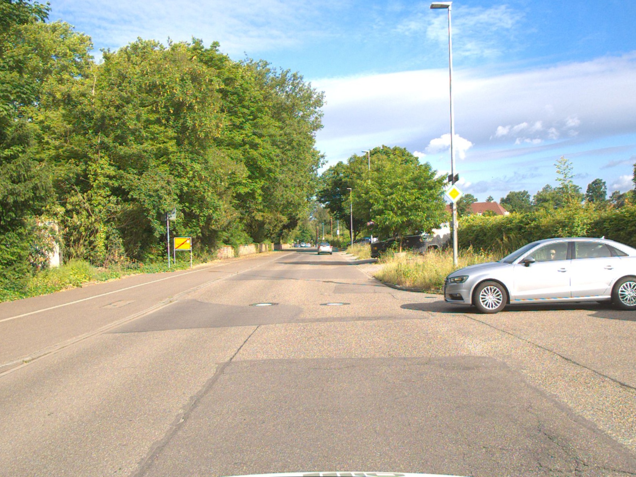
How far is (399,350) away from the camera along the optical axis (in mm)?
8327

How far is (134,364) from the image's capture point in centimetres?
821

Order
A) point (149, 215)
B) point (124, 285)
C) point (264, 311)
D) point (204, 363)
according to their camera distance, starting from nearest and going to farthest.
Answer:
1. point (204, 363)
2. point (264, 311)
3. point (124, 285)
4. point (149, 215)

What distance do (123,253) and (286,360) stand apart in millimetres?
26015

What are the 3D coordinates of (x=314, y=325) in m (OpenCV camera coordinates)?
(-0.06, 1.45, 11.28)

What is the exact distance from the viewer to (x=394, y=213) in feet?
127

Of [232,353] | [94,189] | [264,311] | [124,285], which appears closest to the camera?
[232,353]

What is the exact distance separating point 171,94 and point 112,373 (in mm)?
32597

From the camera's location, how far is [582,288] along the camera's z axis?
12.4 metres

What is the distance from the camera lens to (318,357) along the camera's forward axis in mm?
7988

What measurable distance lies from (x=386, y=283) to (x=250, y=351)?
47.7 ft

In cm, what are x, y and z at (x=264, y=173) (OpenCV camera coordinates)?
(-462, -542, 5590)

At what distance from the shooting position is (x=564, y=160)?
18.0 m

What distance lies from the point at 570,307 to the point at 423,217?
2494 centimetres

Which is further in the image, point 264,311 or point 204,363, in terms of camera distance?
point 264,311

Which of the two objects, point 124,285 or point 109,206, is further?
point 109,206

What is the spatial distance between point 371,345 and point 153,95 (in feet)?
110

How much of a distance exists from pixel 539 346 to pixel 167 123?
35397mm

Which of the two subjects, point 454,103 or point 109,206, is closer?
point 454,103

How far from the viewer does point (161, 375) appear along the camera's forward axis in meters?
7.40

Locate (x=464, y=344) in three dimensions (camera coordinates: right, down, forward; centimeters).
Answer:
(198, 136, 872)

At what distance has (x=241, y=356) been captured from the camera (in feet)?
27.2

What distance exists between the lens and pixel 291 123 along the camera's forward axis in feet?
251
